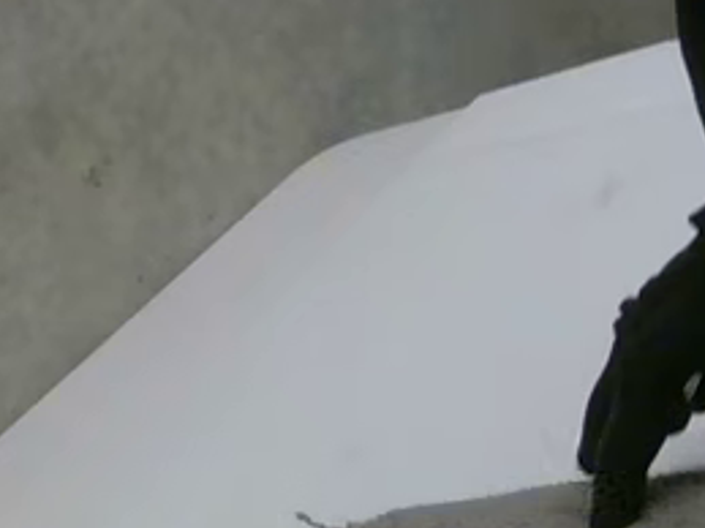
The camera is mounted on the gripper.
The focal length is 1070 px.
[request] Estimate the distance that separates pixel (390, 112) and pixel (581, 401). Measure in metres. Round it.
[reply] Around 0.71 m, point to point.
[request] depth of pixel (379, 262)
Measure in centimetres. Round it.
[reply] Around 67 cm.
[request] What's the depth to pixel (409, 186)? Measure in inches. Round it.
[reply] 30 in or so.
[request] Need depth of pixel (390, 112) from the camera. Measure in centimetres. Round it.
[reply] Maybe 110 cm.
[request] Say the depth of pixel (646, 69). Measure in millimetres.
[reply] Roughly 748 mm.
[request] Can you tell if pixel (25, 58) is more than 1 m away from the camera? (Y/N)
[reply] N
